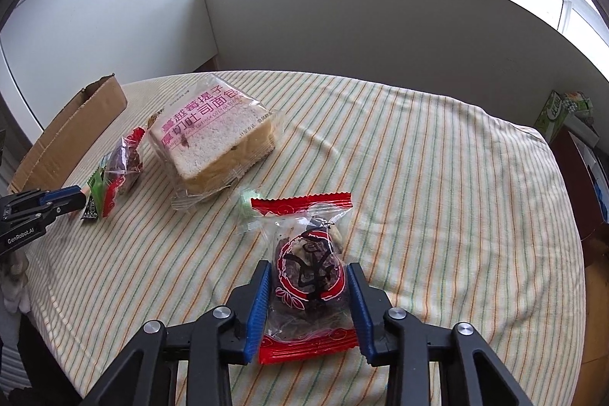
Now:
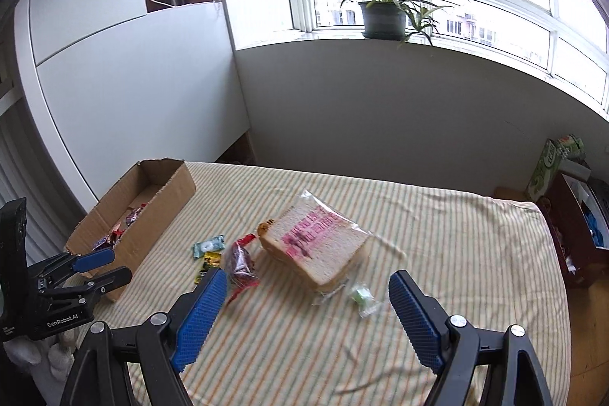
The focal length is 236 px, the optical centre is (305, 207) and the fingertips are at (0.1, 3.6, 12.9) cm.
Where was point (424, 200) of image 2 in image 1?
[382, 95]
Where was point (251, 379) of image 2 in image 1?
[107, 310]
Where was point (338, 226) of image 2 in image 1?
[232, 105]
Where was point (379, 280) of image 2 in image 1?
[288, 183]
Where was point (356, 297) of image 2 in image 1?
[239, 204]
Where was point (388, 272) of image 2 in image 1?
[304, 173]
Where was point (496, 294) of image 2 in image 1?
[487, 235]
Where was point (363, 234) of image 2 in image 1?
[263, 111]
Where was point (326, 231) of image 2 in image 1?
[215, 111]
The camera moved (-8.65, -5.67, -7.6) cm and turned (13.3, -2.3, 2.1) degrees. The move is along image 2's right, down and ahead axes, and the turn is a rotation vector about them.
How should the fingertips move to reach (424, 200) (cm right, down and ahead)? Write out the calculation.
Match in image 1: (382, 95)
Lens distortion: too large to triangulate
Depth ≈ 31.1 cm
Right of the camera ≈ 17.2 cm
Down from the camera ≈ -1.0 cm
From the fingertips = (right, down, depth) − fingertips = (17.2, -1.0, 31.1) − (0.1, 3.6, 12.9) = (17.1, -4.6, 18.2) cm
If I closed now, would that point be between the fingertips? no
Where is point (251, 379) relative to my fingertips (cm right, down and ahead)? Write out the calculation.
Match in image 1: (107, 310)
Lens distortion: too large to triangulate
Depth ≈ 17.5 cm
Right of the camera ≈ -5.1 cm
Down from the camera ≈ 16.1 cm
From the fingertips = (right, down, depth) − fingertips = (-5.1, 16.1, 17.5) − (0.1, 3.6, 12.9) = (-5.2, 12.5, 4.6) cm
If I closed now, would that point be between the fingertips? no
